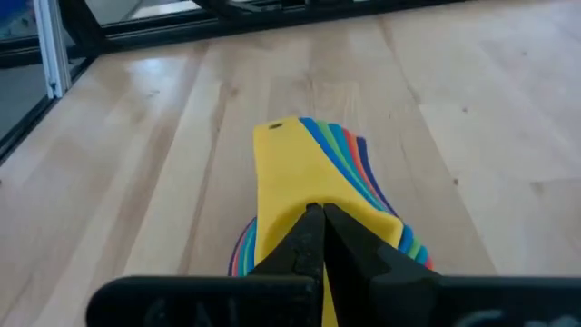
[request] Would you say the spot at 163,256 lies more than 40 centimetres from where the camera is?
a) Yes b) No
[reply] b
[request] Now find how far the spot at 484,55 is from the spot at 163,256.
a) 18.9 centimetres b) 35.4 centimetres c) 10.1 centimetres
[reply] b
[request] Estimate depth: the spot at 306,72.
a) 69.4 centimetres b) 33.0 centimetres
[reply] b
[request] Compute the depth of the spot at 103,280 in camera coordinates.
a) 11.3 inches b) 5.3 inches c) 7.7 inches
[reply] c
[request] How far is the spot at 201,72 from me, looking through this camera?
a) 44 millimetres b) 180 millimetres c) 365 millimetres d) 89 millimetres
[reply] c
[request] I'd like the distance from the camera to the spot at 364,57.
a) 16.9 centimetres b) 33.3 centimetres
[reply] b
